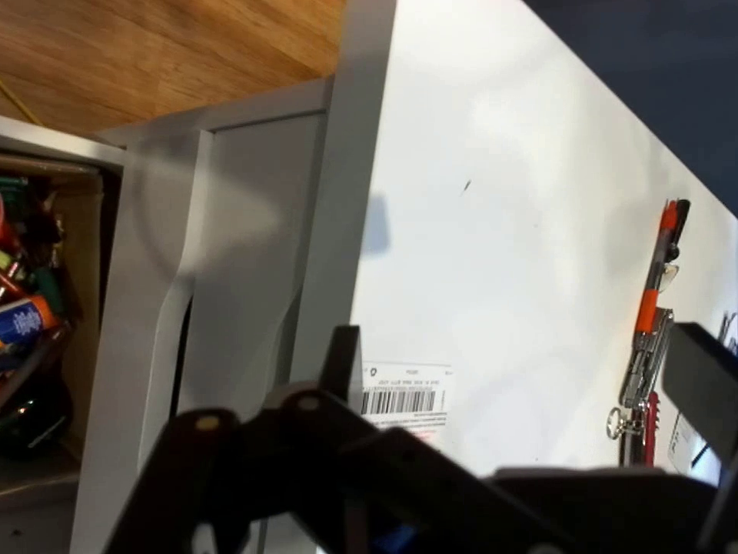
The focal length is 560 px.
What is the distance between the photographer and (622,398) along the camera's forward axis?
0.43m

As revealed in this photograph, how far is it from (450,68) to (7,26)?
0.72 m

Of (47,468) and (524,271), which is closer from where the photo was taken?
(524,271)

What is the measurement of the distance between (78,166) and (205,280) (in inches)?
8.13

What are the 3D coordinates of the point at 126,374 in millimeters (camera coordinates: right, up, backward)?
(-153, -62, -369)

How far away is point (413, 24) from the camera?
0.761ft

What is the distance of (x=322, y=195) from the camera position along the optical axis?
241 millimetres

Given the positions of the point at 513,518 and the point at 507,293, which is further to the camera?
the point at 507,293

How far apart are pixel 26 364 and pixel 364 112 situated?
350 mm

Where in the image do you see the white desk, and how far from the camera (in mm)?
(496, 268), 290 mm

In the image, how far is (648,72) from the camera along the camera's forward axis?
0.86 meters

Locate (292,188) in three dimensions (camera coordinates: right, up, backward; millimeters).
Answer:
(-37, 42, -275)

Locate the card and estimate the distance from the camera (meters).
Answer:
(410,397), 0.248 meters

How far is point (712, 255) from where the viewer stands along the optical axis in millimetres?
592

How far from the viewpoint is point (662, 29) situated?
84.4 cm

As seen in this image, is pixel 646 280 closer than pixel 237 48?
Yes

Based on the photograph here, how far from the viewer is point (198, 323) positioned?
319 mm

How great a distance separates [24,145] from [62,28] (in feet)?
1.45

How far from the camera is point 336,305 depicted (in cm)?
22.4
